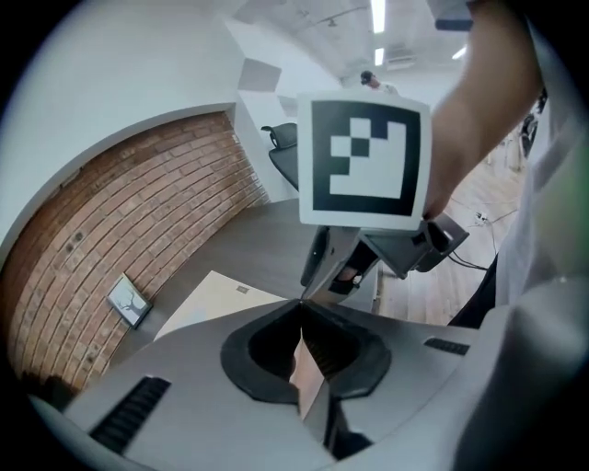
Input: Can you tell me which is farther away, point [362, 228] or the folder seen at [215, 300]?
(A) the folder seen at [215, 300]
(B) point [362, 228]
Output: A
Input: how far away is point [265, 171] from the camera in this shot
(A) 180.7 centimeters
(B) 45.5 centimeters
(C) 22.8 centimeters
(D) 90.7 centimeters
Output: D
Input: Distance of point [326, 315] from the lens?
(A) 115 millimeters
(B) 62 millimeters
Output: B
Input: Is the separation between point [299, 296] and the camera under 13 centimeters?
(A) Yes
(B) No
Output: B
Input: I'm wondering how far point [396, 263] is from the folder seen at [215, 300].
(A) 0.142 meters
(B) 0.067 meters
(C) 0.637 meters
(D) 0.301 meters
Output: D
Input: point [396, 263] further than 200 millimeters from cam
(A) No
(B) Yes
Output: A
